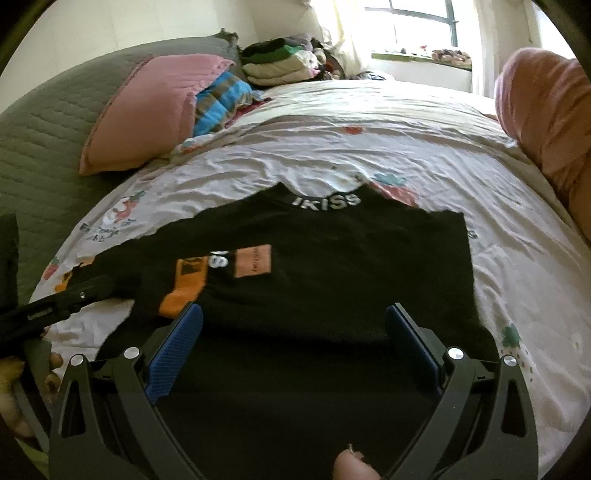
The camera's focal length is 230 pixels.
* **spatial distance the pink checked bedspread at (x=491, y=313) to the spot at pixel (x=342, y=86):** Not found.
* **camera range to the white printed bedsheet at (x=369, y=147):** 42.2 cm.
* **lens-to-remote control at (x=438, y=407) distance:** No remote control in view.
